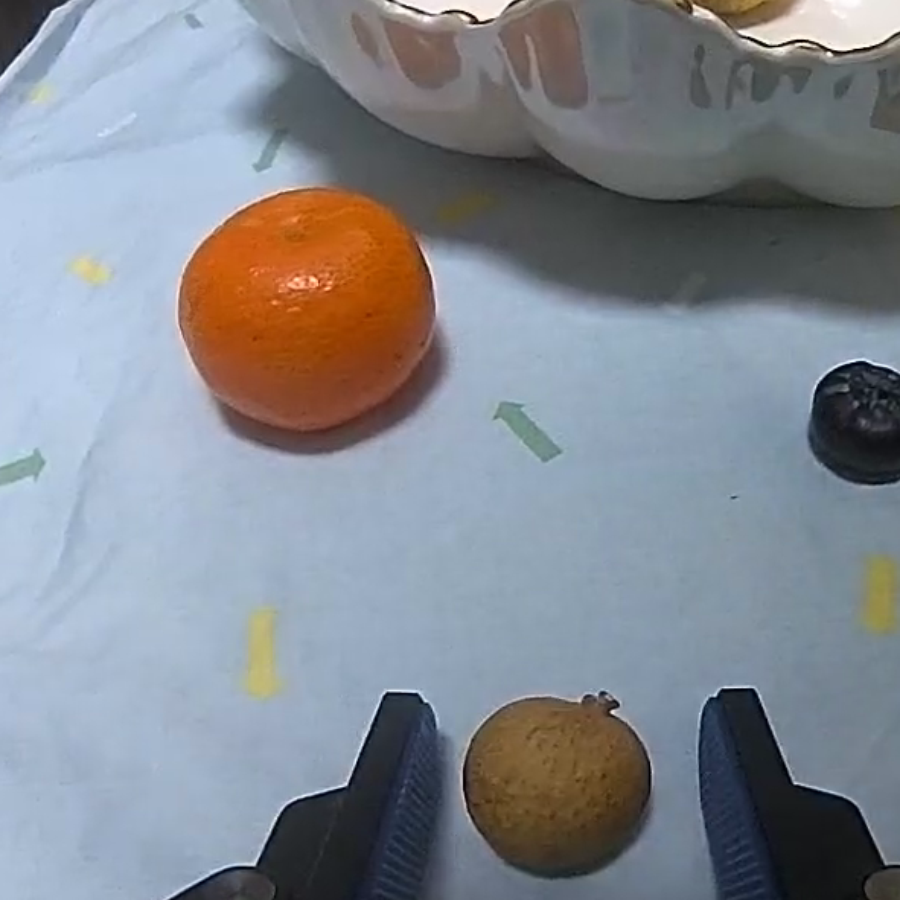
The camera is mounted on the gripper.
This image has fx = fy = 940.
Any idea which is longer in real life, the small round tan-brown fruit at pixel <556, 781> or the tangerine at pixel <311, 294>?

the tangerine

in this photo, which way does the tangerine have to slide to end up at the small round tan-brown fruit at pixel <556, 781>: right or left?

right

In the image, is the tangerine up or down from the small round tan-brown fruit at pixel <556, 781>?

up

